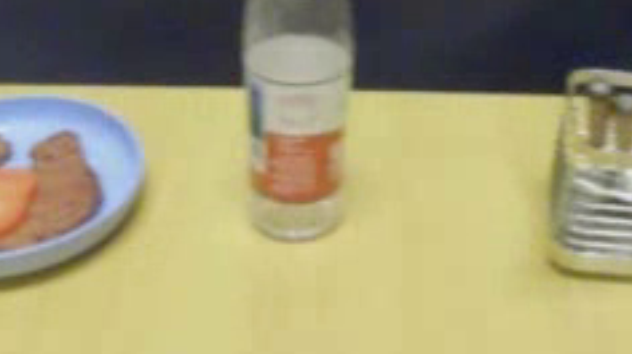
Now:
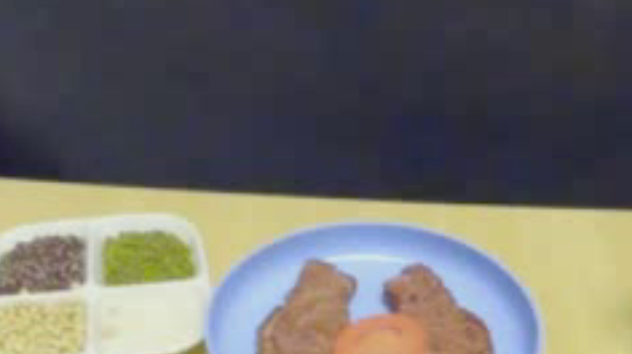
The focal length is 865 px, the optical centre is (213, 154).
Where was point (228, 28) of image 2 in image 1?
out of view
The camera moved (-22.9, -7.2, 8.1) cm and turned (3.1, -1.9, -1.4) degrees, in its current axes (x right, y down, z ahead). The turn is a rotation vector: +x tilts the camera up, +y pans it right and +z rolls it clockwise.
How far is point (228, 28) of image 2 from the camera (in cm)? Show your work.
In image 1: out of view, so can't triangulate
Estimated depth ≈ 74.5 cm
